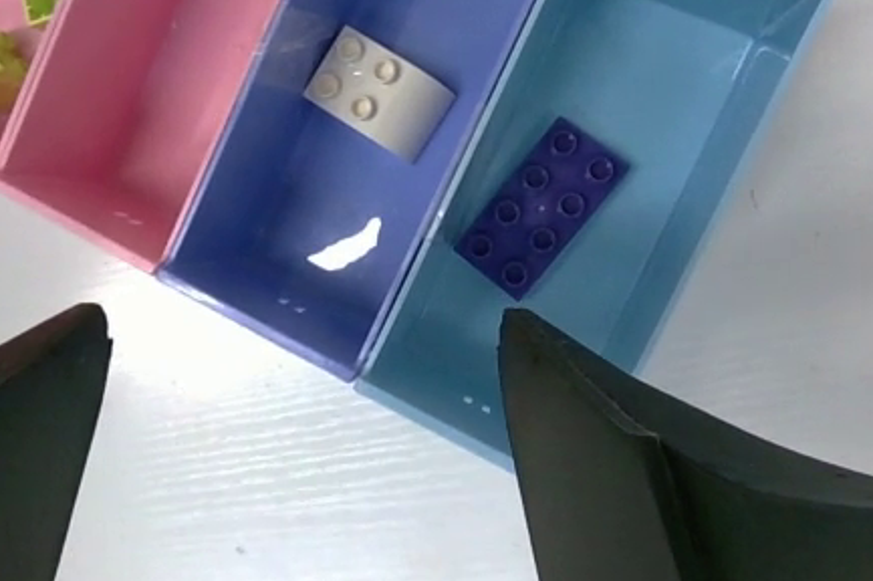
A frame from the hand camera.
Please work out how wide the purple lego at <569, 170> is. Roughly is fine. About 0.03 meters.
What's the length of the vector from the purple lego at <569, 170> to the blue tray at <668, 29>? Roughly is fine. About 0.06 meters.
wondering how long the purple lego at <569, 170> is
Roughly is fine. About 0.06 meters.
